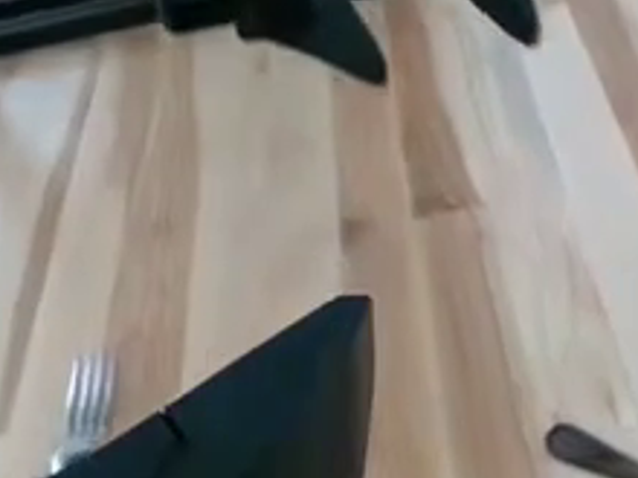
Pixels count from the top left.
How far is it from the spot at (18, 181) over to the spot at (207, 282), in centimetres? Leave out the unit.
19.4
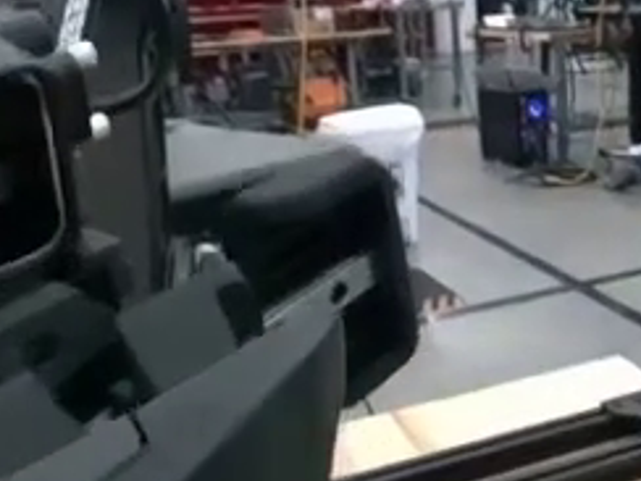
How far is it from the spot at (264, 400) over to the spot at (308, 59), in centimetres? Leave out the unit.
564.2
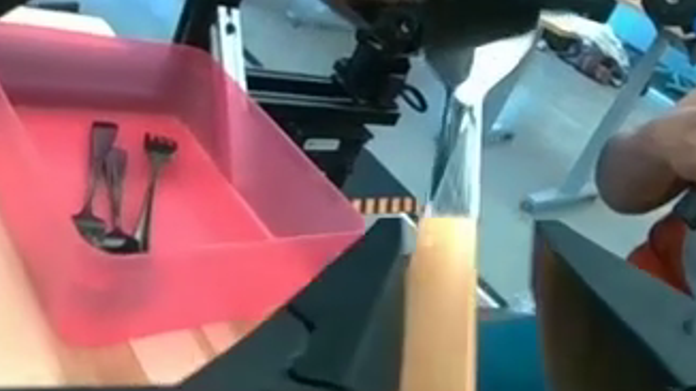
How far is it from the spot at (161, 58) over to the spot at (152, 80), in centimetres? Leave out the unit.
1.9
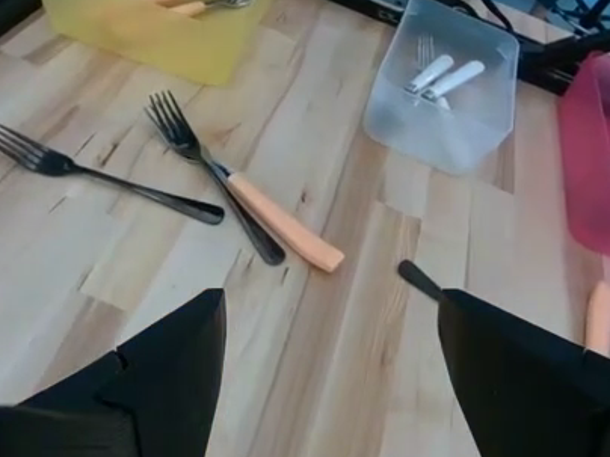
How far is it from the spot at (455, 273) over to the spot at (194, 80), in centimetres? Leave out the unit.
28.9
